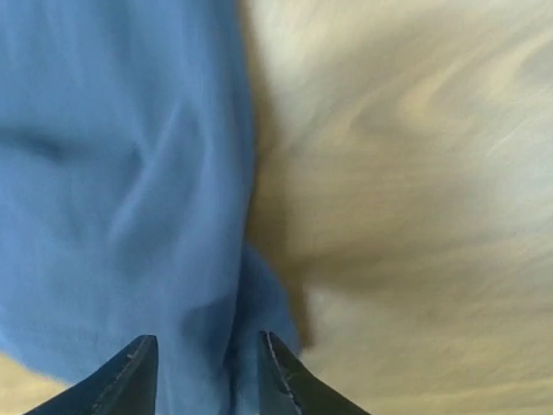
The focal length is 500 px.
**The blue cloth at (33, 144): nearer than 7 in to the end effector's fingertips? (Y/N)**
Y

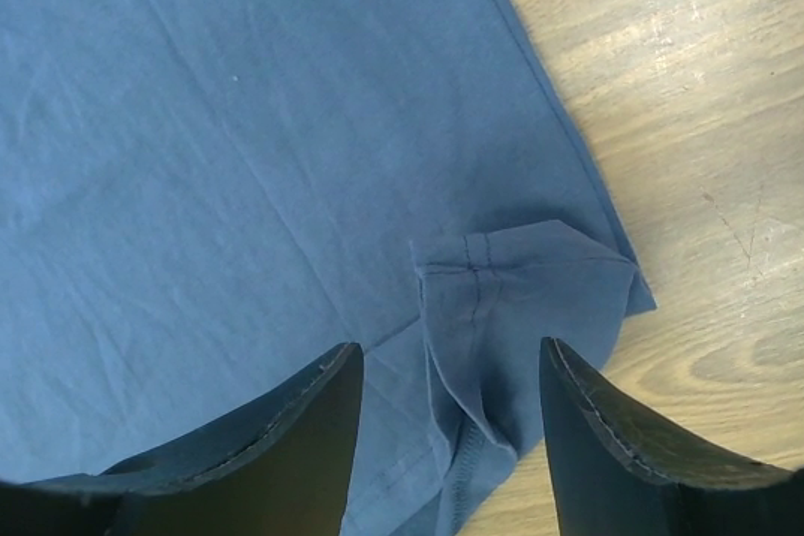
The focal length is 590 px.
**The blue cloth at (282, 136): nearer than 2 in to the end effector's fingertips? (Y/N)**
N

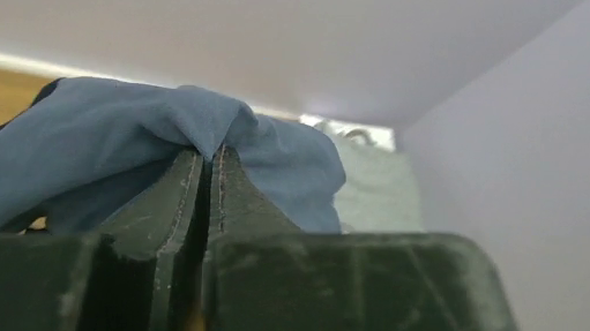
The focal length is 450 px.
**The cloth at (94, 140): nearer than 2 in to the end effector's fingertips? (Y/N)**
Y

